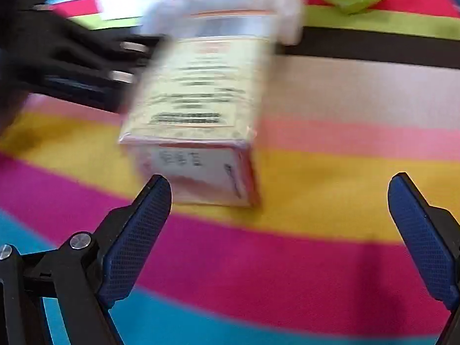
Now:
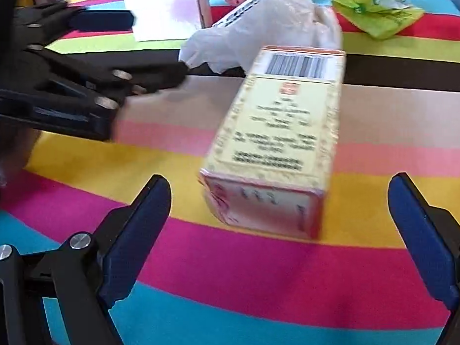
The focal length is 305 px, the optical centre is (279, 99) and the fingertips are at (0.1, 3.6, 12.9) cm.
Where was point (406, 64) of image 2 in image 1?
[376, 37]
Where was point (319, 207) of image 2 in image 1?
[248, 165]
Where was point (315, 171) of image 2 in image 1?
[236, 122]
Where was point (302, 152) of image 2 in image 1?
[223, 106]
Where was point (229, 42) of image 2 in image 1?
[184, 12]
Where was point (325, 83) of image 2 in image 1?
[259, 43]
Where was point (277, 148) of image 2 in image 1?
[199, 104]
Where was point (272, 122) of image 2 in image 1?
[197, 80]
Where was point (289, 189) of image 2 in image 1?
[210, 144]
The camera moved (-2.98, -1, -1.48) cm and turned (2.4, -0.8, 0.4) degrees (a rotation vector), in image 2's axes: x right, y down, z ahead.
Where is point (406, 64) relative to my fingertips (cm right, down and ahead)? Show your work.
Same point in image 1: (376, 37)
Lens distortion: too large to triangulate
Estimated depth: about 25.1 cm
Right of the camera: about 11.2 cm
Down from the camera: about -3.1 cm
From the fingertips = (right, down, depth) - fingertips = (11.2, -3.1, 25.1) - (0.1, 3.6, 12.9) = (11.1, -6.7, 12.2) cm
Between the fingers? no
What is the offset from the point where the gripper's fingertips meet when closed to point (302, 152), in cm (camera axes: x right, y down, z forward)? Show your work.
Same point in image 1: (223, 106)
Lens distortion: small
Corrected for the turn = (223, 106) rotated by (-2.4, 0.8, -0.4) degrees = (227, 119)
Shift in x = 227 - 302 = -75 px
Pixels from centre = 227 - 279 = -52 px
Depth = (focal length * move right - pixels from centre * move ahead) / shift = (305 * (-2.98) - (-52) * (-1.48)) / (-75) = (-908.9 - 76.96) / (-75) = -985.86 / (-75) = 13.1 cm
Right of the camera = (x - centre x) * depth / focal length = (302 - 279) * 13.1 / 305 = 1.0 cm
Down from the camera = (y - centre y) * depth / focal length = (152 - 99) * 13.1 / 305 = 2.3 cm
From the fingertips = (right, down, depth) - fingertips = (1.0, 2.3, 13.1) - (0.1, 3.6, 12.9) = (0.9, -1.3, 0.2) cm
Between the fingers? maybe
